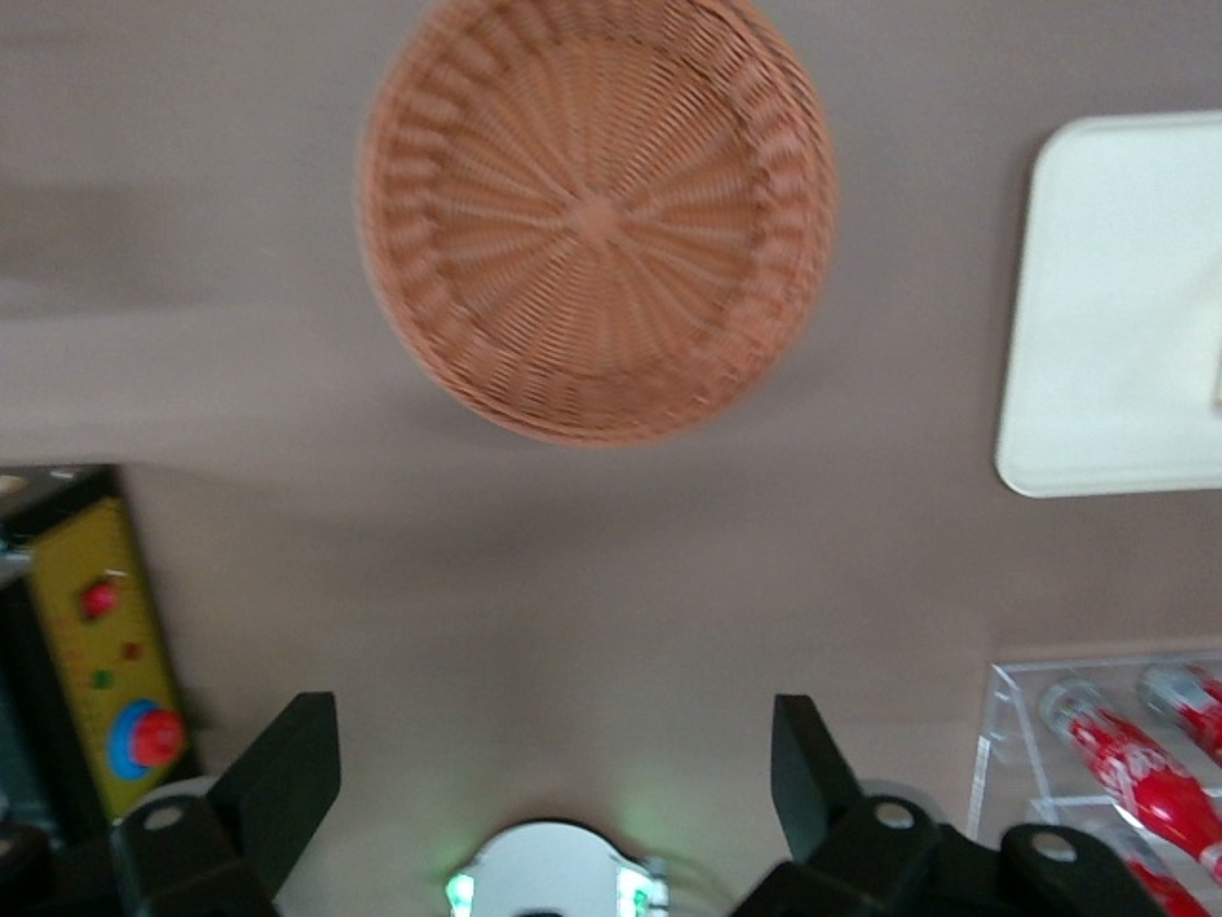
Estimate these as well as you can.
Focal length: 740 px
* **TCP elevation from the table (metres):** 0.40
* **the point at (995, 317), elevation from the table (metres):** 0.00
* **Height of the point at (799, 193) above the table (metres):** 0.04
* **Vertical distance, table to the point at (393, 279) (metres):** 0.05
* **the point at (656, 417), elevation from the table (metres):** 0.05
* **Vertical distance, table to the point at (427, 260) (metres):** 0.03
